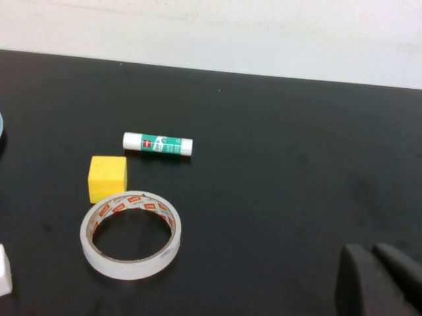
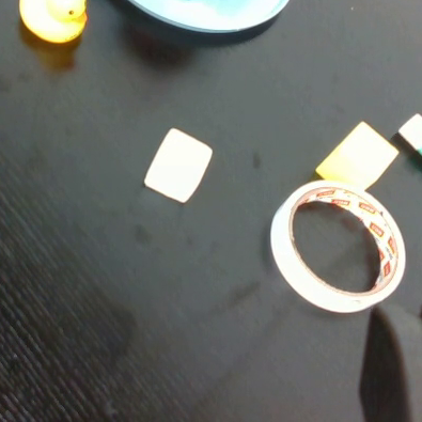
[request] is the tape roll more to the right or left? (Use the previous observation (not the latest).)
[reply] Left.
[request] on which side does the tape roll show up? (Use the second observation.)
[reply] Right.
